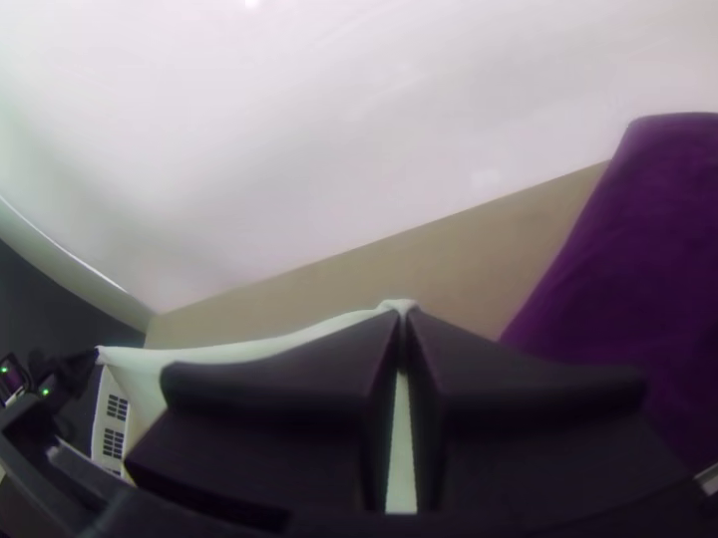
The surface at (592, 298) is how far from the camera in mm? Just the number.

107

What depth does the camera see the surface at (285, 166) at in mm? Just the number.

531

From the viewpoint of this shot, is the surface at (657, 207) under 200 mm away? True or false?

true

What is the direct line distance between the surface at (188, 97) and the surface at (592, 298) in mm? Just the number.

552

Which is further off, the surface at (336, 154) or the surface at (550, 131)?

surface at (336, 154)

